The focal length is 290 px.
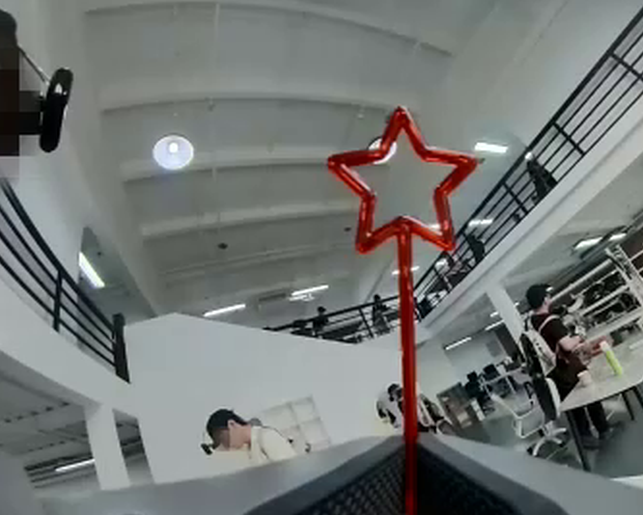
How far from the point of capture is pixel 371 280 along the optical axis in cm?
889.7

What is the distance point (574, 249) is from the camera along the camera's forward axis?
438.4 centimetres

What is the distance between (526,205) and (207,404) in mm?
5517

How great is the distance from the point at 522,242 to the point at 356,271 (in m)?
5.382

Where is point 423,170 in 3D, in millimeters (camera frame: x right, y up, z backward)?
(2226, 2042, -6337)

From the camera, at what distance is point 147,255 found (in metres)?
6.576

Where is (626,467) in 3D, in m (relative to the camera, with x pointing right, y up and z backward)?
(2.027, -1.480, -0.968)

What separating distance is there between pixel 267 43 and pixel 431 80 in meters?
3.011

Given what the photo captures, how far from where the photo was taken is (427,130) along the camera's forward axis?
5.742 meters

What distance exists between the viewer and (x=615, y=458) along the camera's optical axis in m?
1.159

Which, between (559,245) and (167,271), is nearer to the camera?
(559,245)

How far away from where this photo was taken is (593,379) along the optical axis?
1315 millimetres

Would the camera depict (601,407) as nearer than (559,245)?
Yes

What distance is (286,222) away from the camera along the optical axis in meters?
7.033

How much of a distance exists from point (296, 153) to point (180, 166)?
228.0 centimetres

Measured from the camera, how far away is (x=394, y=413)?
372.2cm

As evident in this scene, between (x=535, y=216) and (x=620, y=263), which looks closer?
(x=620, y=263)

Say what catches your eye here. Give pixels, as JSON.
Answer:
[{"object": "stick", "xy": [408, 390]}]
